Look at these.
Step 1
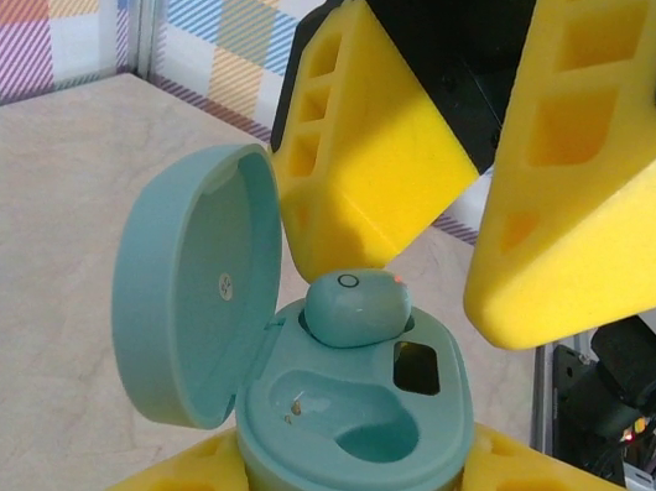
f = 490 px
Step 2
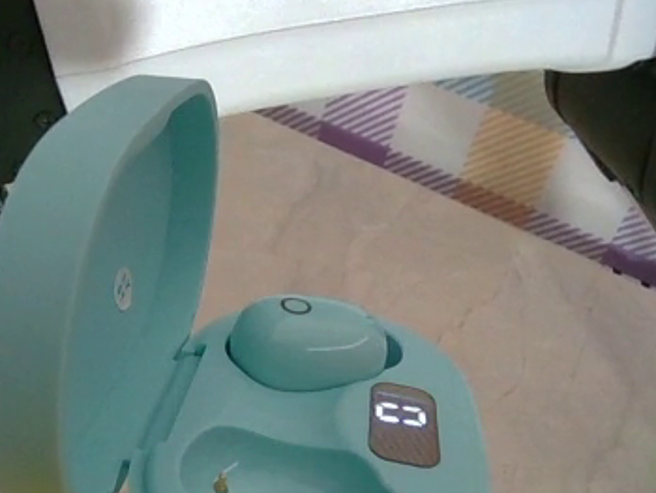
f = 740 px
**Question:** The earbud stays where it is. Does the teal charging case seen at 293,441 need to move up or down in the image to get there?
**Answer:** up

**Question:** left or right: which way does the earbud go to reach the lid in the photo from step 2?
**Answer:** left

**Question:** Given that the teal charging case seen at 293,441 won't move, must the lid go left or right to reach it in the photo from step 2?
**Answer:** right

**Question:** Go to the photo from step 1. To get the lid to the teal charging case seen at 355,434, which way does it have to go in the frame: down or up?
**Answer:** down

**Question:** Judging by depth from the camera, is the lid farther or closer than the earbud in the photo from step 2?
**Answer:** closer

